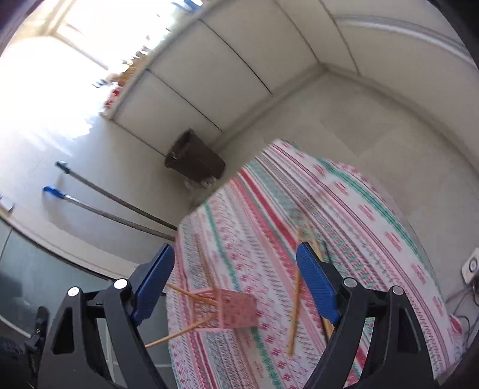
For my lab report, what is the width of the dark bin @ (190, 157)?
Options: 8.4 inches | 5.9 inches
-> 8.4 inches
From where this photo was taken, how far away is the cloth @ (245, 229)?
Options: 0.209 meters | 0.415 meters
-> 0.415 meters
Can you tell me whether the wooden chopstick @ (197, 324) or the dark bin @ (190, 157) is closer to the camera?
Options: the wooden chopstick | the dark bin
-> the wooden chopstick
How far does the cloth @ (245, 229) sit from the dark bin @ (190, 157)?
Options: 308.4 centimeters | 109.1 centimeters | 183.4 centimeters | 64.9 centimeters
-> 64.9 centimeters
